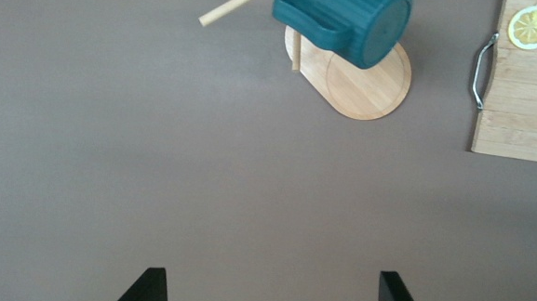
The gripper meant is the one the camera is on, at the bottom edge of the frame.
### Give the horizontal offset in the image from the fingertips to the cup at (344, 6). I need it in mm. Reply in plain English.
To line the gripper up with the cup at (344, 6), it needs to move 49 mm right.

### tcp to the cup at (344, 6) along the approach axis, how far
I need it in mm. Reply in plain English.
The forward offset of the cup at (344, 6) from the gripper's fingertips along the gripper's axis is 142 mm.

